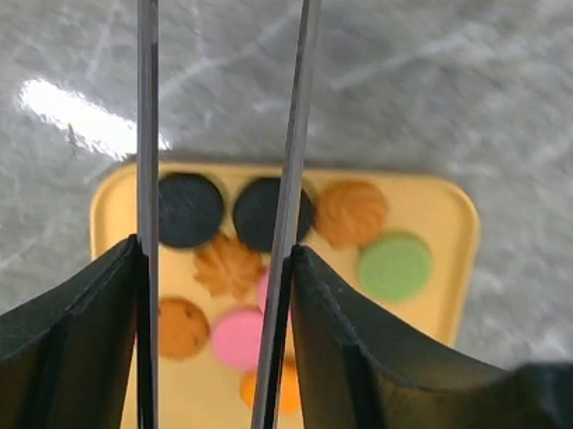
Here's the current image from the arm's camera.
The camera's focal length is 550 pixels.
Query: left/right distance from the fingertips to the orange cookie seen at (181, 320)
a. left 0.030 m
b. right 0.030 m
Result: a
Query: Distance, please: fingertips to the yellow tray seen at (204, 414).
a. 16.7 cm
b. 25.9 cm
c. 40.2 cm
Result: b
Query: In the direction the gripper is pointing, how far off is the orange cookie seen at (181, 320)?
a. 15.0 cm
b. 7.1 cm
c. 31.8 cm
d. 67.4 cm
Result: b
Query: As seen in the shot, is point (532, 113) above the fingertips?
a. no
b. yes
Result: b
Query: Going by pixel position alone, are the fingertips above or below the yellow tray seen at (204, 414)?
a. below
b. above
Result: b
